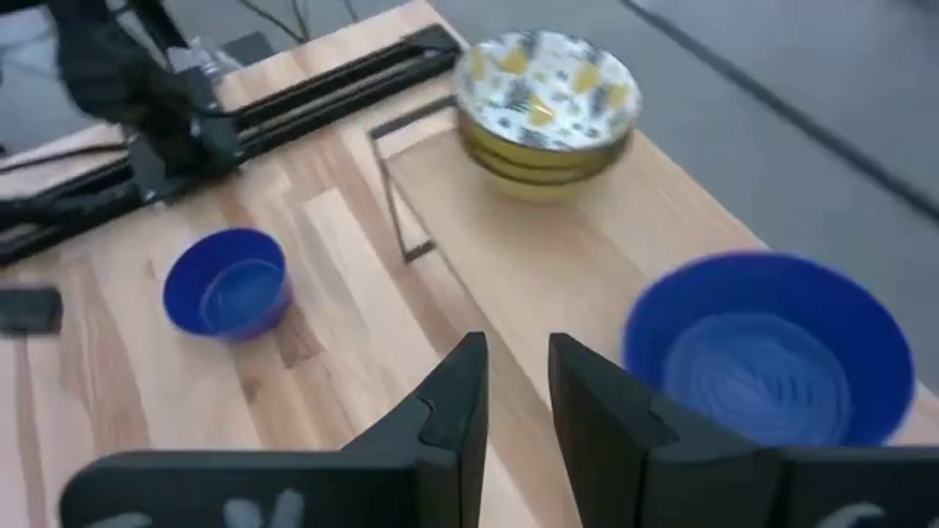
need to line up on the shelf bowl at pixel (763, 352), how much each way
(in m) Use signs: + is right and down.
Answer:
0.154, 0.084
